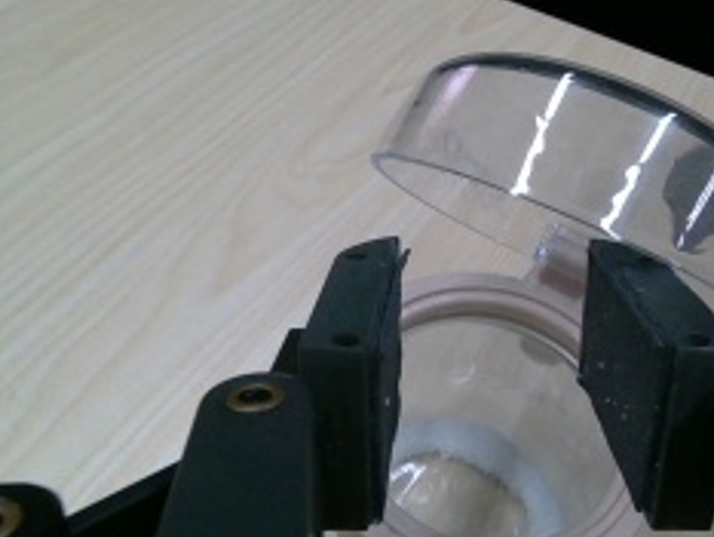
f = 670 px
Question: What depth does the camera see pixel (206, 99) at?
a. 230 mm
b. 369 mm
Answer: b. 369 mm

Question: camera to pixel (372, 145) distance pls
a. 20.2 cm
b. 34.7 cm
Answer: b. 34.7 cm

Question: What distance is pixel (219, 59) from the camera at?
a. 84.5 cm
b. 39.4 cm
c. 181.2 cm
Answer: b. 39.4 cm

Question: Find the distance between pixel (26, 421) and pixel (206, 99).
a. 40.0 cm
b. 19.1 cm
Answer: b. 19.1 cm

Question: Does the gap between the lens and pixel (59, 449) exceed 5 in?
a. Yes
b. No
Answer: a. Yes

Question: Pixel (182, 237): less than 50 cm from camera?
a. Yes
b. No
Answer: a. Yes

